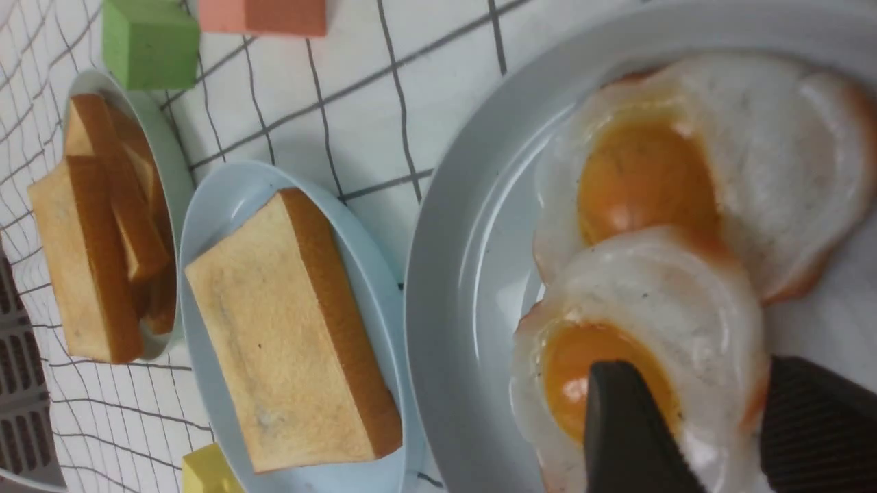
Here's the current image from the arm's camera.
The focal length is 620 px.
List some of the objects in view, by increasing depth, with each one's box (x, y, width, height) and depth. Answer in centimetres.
1. gray plate: [405, 0, 472, 493], 21.5 cm
2. toast slice: [185, 189, 217, 284], 28.4 cm
3. green block: [103, 0, 97, 90], 31.0 cm
4. light blue bowl: [178, 162, 247, 331], 31.3 cm
5. light green bowl: [62, 69, 132, 292], 34.9 cm
6. toast slice: [28, 157, 115, 206], 34.9 cm
7. toast slice: [64, 94, 106, 190], 36.4 cm
8. toast slice: [108, 106, 69, 228], 38.7 cm

